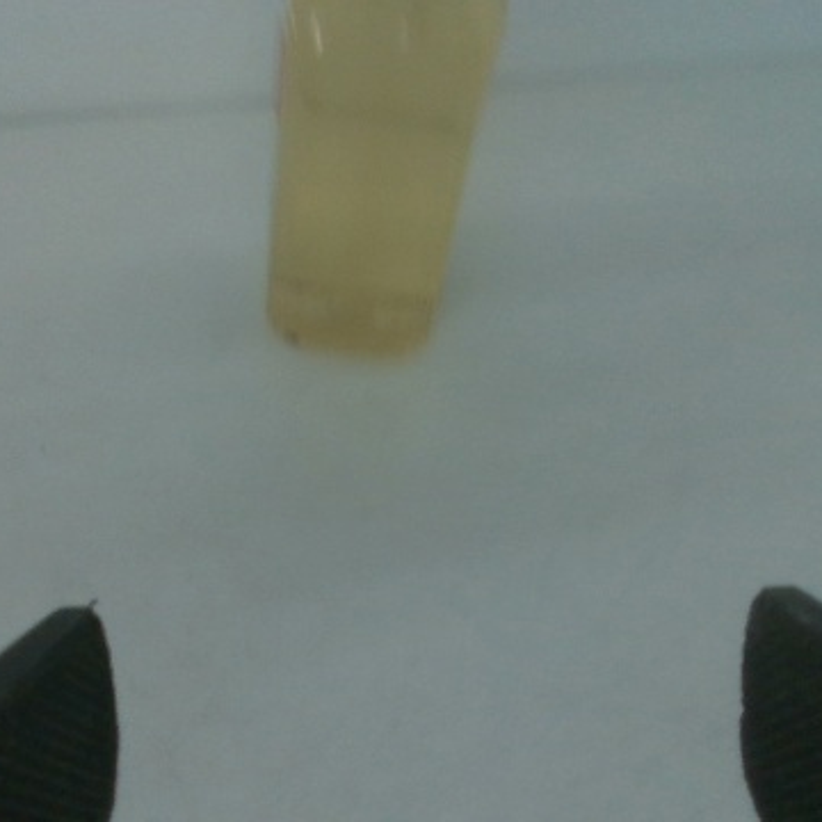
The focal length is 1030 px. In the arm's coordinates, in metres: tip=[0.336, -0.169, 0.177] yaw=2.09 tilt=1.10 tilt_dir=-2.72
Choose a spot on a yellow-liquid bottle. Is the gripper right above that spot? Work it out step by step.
Yellow-liquid bottle: pixel (387, 58)
Where the gripper would land: below the picture
Gap right in the picture ~ 0.007 m
Gap up in the picture ~ 0.203 m
Picture right, in the arm's axes = (cos(yaw), sin(yaw)) = (cos(2.09), sin(2.09)) = (-0.496, 0.868)
Picture up, in the arm's axes = (-sin(yaw), cos(yaw)) = (-0.868, -0.496)
Move = gap right * picture right + gap up * picture up = 0.007 * (-0.496, 0.868) + 0.203 * (-0.868, -0.496) = (-0.180, -0.095) m
New position = tip + move = (0.336, -0.169) + (-0.180, -0.095) = (0.156, -0.264) m
Distance to move = sqrt((-0.180)**2 + (-0.095)**2) = 0.204 m
Lined up (within 0.02 m)? 0.204 >= 0.02, so no
